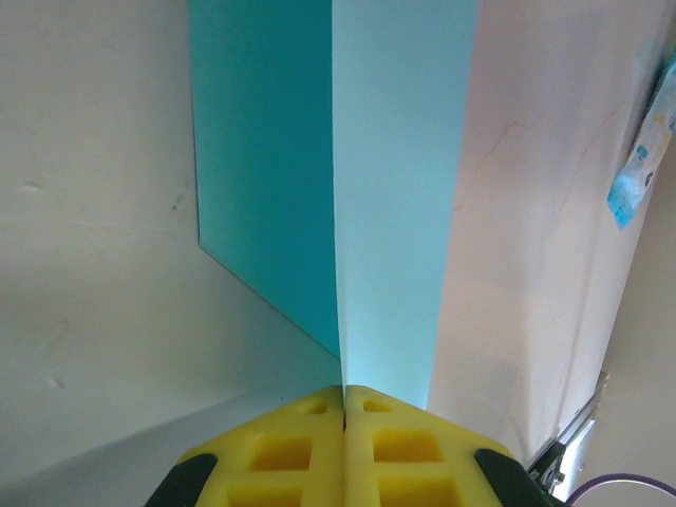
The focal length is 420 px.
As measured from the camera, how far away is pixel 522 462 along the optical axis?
1.162 feet

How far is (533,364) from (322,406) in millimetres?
268

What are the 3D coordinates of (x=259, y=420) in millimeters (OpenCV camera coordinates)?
(-14, 30, 74)

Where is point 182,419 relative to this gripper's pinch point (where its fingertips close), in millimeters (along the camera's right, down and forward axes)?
(-39, 5, 4)

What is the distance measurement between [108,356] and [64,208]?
0.100ft

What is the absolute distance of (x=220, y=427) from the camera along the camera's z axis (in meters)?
0.106

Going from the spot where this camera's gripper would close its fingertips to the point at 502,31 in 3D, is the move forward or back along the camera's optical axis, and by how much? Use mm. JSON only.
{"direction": "forward", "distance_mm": 63}

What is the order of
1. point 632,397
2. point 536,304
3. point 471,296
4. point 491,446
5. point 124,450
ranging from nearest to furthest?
1. point 491,446
2. point 124,450
3. point 471,296
4. point 536,304
5. point 632,397

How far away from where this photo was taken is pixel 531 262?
9.56 inches

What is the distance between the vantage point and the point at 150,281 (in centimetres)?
8.4

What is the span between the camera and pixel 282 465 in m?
0.072

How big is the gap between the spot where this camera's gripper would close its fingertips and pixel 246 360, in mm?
30

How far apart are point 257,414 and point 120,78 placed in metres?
0.088

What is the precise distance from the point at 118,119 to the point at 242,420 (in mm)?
80

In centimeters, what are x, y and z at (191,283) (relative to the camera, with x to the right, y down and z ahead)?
(-3.2, 0.7, 9.1)

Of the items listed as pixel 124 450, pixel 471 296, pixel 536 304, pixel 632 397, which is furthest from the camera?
pixel 632 397

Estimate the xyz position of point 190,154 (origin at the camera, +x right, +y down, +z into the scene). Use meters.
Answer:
(-0.030, -0.020, 0.084)

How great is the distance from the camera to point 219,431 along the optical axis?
4.19 inches

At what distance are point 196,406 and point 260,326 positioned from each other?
0.079ft

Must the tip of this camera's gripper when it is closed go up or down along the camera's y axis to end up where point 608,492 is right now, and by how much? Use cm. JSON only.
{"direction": "down", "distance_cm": 30.8}

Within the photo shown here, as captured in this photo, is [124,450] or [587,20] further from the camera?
[587,20]

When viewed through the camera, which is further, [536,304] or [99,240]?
[536,304]

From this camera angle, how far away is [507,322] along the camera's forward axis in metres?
0.238

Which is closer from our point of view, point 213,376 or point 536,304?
point 213,376

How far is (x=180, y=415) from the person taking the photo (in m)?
0.097

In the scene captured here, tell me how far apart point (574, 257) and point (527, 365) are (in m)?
0.089

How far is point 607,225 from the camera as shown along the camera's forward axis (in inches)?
14.11
